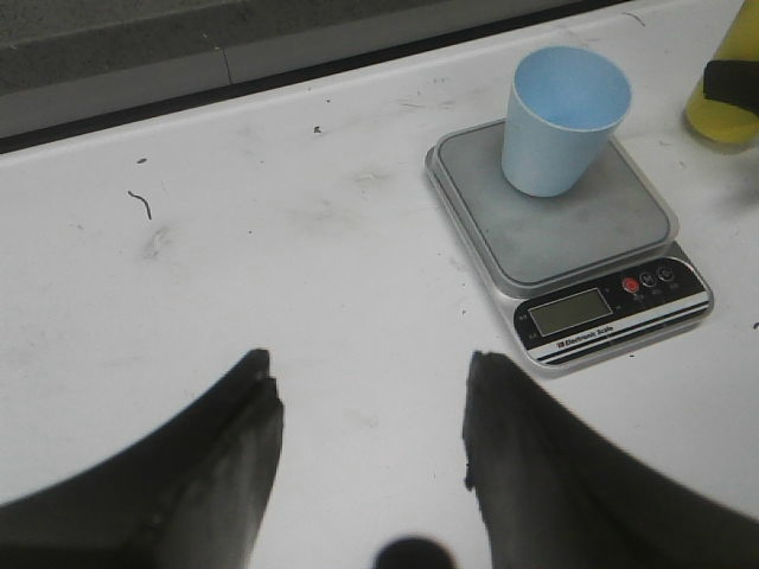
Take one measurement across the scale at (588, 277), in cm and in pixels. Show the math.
Real size: about 14.6 cm
Opposite edges: (481, 275), (651, 188)
Size in the image = sqrt((651 - 481)^2 + (275 - 188)^2) = 191 px
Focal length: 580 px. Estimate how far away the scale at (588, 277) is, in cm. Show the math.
Distance = focal length * real size / size in the image = 580 * 14.6 / 191 = 44.3 cm
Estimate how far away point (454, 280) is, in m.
0.43
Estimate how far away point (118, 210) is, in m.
0.45
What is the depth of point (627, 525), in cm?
6.6
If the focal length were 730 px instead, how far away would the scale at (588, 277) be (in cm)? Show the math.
Distance = focal length * real size / size in the image = 730 * 14.6 / 191 = 55.8 cm
